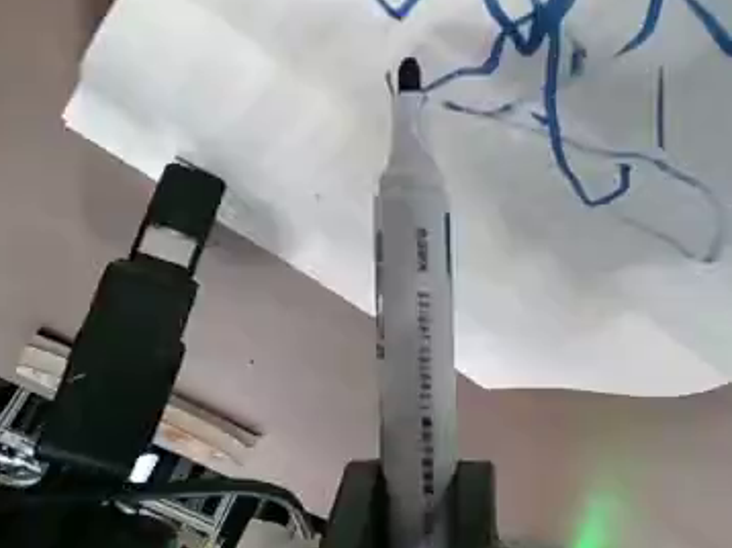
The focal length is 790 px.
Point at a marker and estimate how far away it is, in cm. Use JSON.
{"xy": [414, 272], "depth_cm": 14.1}
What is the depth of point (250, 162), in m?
0.247
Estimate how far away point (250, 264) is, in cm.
35.3
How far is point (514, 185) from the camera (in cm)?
20.1
